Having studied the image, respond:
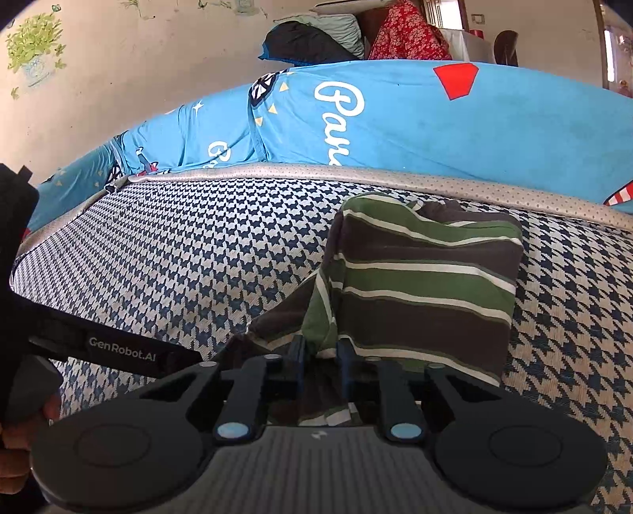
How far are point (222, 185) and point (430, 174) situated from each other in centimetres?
35.5

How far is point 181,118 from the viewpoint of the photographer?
58.2 cm

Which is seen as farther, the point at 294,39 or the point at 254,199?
the point at 294,39

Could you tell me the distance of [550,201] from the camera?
25.9cm

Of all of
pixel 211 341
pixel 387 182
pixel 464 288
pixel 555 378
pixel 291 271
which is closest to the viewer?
pixel 555 378

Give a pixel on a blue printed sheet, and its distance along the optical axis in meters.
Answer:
(435, 119), 0.320 meters

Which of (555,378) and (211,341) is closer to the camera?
(555,378)

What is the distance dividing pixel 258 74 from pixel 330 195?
4.982 ft

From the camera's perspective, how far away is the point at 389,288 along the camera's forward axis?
20.9cm

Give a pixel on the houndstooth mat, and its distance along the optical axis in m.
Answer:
(189, 253), 0.349 m

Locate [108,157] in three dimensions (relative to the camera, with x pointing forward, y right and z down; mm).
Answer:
(764, -722, -402)

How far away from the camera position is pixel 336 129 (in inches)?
15.83

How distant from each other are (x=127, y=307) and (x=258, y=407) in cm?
31.1

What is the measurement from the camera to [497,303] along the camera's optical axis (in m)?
0.172

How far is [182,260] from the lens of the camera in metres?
0.342

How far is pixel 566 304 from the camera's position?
6.65 inches

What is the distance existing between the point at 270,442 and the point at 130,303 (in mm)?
327

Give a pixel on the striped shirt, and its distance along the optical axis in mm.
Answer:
[427,284], 202 mm

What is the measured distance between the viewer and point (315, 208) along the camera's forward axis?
34.9 cm

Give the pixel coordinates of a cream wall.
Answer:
[158, 48]

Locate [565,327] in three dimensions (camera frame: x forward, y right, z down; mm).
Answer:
(156, 179, 38)
